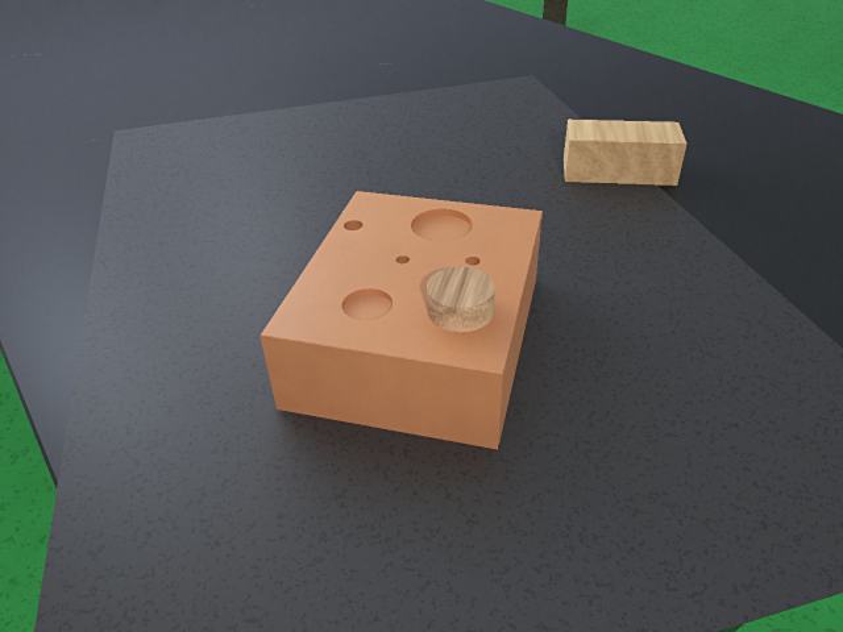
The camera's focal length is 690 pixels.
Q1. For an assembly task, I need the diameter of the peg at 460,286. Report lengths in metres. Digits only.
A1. 0.03

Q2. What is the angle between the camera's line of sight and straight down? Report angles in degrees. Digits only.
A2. 51

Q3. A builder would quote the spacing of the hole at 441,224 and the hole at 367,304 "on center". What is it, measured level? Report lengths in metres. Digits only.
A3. 0.09

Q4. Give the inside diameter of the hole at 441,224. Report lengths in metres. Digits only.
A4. 0.04

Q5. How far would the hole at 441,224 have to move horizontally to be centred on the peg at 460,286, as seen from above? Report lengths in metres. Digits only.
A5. 0.09

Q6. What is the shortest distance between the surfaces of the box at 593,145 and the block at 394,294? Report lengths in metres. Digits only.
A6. 0.14

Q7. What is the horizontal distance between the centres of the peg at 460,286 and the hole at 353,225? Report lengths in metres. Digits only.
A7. 0.11

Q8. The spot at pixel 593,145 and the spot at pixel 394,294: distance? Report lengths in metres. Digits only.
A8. 0.27

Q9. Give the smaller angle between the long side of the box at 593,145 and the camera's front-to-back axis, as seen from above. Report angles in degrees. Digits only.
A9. 82

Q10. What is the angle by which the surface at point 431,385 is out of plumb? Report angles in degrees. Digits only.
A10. 0

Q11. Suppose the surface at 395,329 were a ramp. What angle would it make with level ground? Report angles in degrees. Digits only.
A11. 0

